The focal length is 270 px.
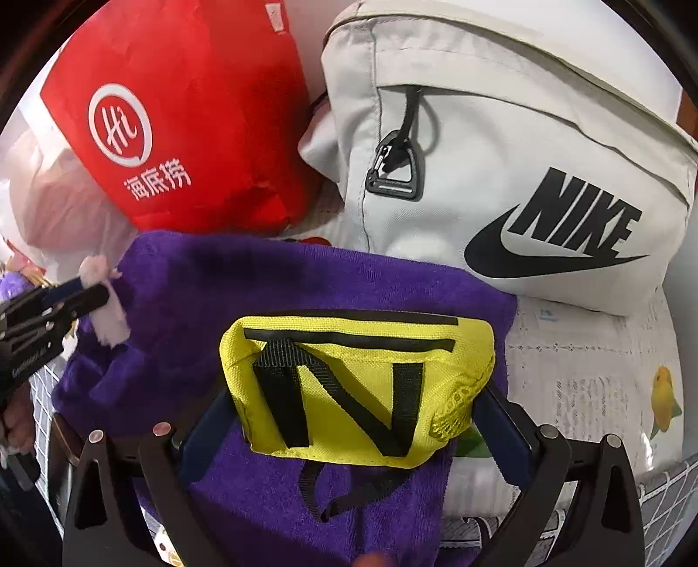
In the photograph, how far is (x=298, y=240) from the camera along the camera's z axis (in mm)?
231

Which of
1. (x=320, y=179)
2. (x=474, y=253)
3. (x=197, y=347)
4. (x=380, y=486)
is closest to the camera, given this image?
(x=380, y=486)

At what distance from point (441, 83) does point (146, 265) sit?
0.287 meters

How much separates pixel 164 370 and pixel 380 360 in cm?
17.5

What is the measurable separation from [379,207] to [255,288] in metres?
0.108

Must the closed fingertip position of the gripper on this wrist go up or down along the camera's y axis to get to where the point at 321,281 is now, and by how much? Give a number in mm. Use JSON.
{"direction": "up", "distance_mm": 47}

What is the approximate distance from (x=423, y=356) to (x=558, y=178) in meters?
0.113

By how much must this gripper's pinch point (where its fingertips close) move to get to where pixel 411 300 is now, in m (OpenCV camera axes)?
(0.032, -0.034, 0.026)

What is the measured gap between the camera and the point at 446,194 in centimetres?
12.7

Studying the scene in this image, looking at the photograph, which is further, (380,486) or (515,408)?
(380,486)

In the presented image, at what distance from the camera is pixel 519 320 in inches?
6.37

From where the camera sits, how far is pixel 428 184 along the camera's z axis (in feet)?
0.422

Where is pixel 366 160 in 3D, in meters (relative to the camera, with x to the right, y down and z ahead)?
(0.007, -0.080, 0.144)

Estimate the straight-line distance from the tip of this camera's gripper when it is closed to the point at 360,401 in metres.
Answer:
0.034

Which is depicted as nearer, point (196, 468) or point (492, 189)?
point (196, 468)

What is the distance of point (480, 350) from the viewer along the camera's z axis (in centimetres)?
8.8

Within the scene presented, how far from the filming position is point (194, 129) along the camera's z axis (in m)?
0.127

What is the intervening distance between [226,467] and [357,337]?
0.447 feet

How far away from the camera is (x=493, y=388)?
8.7cm

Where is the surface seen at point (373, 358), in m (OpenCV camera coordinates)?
(0.007, 0.021, 0.092)

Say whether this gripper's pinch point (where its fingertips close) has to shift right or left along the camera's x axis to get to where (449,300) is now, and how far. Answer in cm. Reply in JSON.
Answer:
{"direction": "right", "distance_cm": 5.2}

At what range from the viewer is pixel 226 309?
19.0cm

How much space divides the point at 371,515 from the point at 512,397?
0.363 feet

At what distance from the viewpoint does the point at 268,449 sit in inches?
3.79

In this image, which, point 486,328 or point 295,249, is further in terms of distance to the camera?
point 295,249

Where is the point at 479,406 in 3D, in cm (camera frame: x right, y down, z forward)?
(4.7, 4.1, 8.8)

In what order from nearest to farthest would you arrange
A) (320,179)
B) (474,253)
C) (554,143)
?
(554,143) < (474,253) < (320,179)
